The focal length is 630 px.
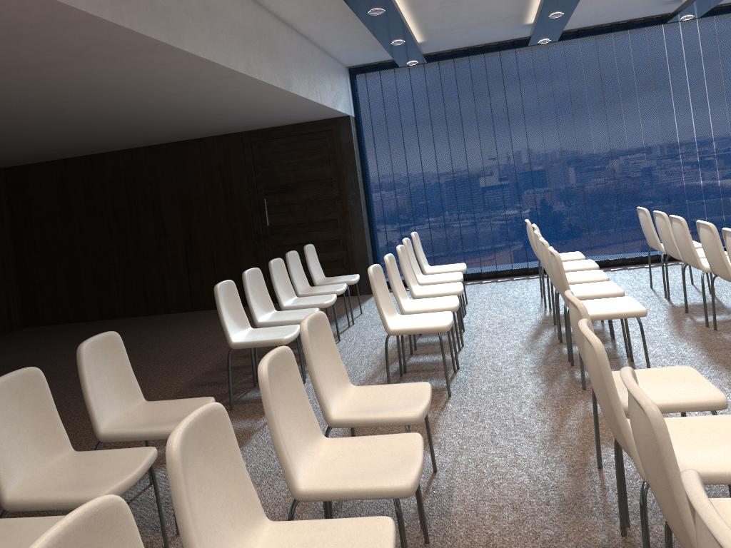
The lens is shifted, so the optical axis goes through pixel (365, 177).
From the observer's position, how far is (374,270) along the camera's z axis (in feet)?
15.1

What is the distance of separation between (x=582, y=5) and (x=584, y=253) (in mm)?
3205

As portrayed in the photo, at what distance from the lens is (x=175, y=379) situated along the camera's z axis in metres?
5.52

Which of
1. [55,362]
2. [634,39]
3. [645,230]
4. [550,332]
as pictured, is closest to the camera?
[550,332]

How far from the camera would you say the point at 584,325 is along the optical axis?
2.24 meters

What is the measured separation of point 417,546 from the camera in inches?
101

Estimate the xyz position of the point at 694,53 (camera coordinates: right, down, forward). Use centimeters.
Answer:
(417, -157, 792)

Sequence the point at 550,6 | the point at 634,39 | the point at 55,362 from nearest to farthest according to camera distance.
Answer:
the point at 550,6
the point at 55,362
the point at 634,39

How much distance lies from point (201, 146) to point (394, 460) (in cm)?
719

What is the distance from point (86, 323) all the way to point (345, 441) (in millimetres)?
7824

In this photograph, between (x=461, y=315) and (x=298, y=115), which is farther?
(x=298, y=115)

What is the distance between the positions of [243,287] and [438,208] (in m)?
2.97

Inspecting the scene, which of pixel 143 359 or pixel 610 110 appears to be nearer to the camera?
pixel 143 359

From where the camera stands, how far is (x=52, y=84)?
14.2ft

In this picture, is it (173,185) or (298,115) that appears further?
(173,185)

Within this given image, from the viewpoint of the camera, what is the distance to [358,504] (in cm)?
296

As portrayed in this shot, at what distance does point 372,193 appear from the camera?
872 centimetres

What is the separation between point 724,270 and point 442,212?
4.27 meters

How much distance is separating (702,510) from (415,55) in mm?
6608

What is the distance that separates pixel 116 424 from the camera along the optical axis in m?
3.13

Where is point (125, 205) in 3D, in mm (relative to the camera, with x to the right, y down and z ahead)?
(-3522, 417, 9174)

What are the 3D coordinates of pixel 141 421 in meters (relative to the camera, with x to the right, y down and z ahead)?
(-1.13, 1.24, 3.17)

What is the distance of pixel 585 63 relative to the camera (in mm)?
8145
